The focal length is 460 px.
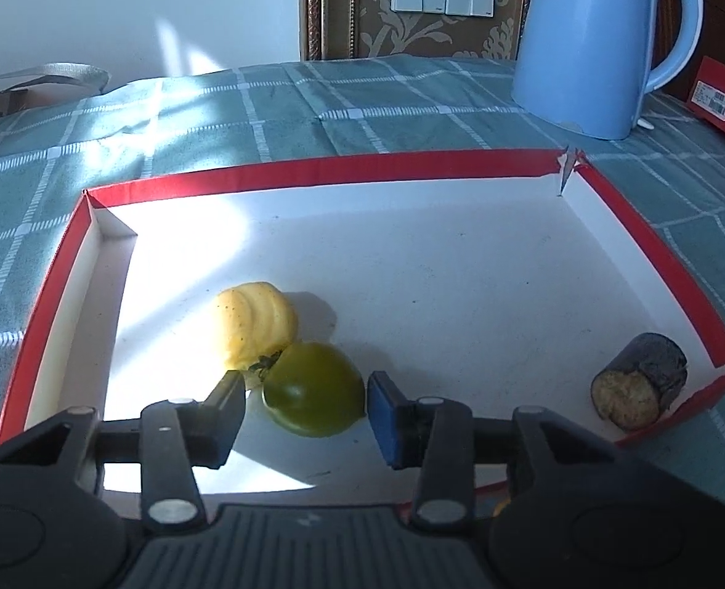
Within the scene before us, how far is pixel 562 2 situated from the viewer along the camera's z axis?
0.359 metres

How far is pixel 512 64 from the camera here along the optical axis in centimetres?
57.1

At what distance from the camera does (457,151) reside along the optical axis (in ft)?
0.883

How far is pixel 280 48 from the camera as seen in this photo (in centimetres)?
58.9

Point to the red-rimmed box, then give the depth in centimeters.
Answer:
(40, 321), 15.8 centimeters

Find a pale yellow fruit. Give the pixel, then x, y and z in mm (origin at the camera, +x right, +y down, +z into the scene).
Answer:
(255, 324), at (-40, 12, 169)

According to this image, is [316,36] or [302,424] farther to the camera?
[316,36]

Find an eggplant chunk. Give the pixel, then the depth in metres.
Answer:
(640, 389), 0.156 metres

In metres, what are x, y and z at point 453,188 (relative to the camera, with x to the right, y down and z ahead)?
(0.058, -0.066, 0.278)

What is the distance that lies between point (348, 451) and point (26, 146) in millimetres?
393

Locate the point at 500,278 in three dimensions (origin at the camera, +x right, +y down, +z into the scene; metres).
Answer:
(0.074, -0.008, 0.238)

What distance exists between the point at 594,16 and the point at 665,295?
1.002ft

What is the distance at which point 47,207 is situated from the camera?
0.263m

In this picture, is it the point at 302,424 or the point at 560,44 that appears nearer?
the point at 302,424

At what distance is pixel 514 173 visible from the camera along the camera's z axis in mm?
285

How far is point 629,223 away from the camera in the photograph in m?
0.243

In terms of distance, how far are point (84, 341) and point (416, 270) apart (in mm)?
168

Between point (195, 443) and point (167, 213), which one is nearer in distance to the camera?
point (195, 443)

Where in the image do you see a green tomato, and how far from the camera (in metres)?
(314,398), 0.141 metres

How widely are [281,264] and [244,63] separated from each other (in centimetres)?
51.7

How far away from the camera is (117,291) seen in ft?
0.690
